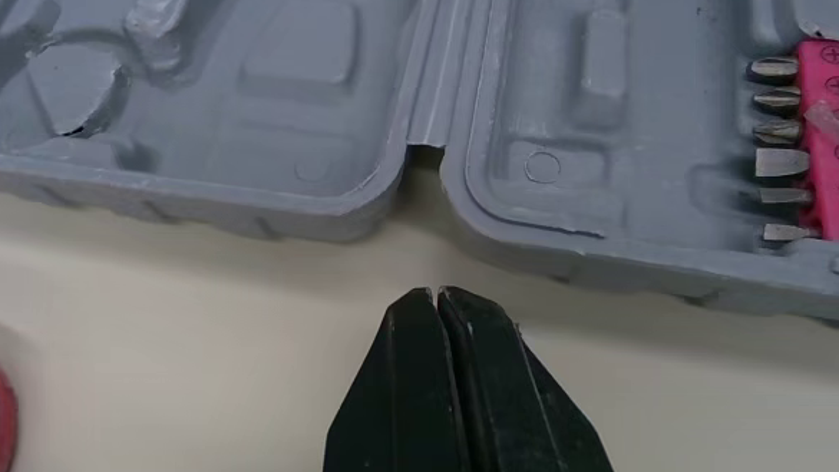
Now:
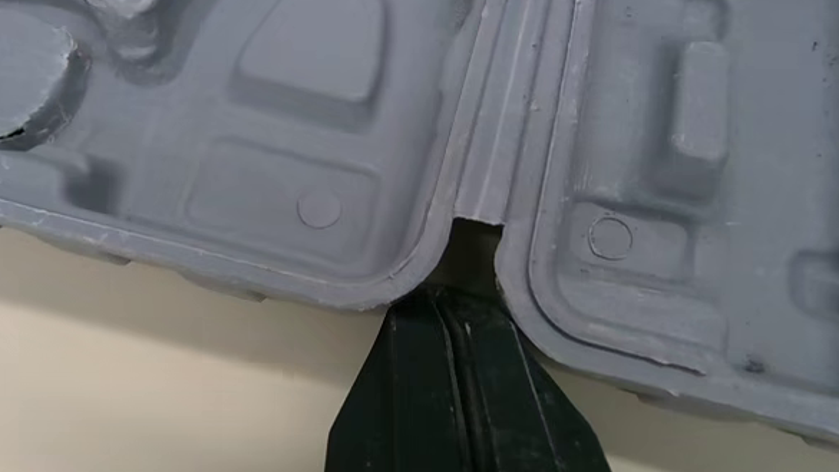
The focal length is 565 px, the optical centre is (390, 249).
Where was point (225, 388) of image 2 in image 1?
hidden
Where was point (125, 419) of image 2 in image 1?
hidden
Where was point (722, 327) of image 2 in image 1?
moved
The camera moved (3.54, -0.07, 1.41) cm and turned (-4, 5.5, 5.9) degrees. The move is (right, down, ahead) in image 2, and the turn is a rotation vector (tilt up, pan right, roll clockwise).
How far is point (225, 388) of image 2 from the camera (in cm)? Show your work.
Match in image 1: hidden, so can't triangulate
Estimated depth ~ 9.7 cm
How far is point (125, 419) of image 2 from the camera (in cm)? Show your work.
Match in image 1: hidden, so can't triangulate
Estimated depth ~ 9.7 cm
